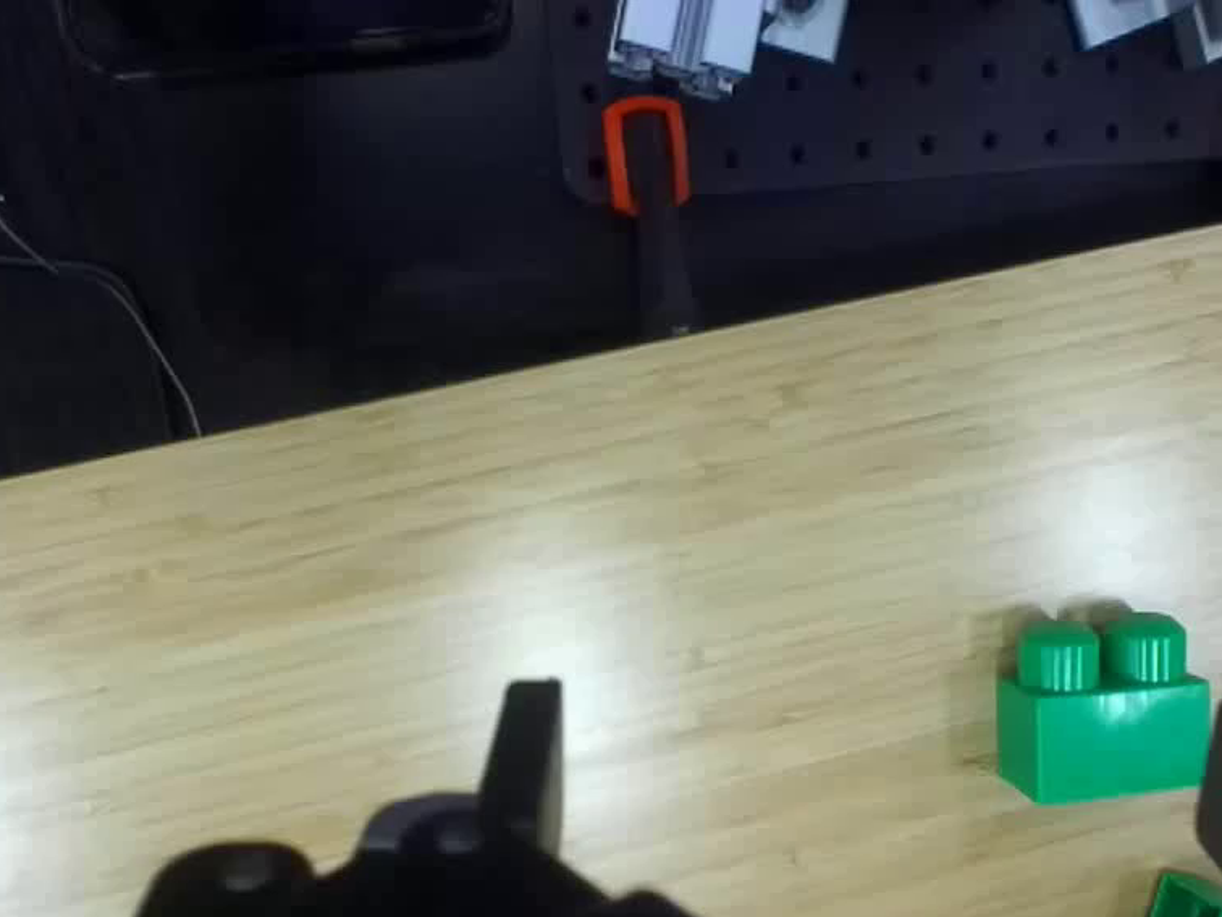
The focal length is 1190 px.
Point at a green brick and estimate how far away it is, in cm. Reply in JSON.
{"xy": [1099, 701], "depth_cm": 40.3}
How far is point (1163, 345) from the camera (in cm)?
41.6
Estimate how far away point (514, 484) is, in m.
0.391
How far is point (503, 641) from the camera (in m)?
0.401
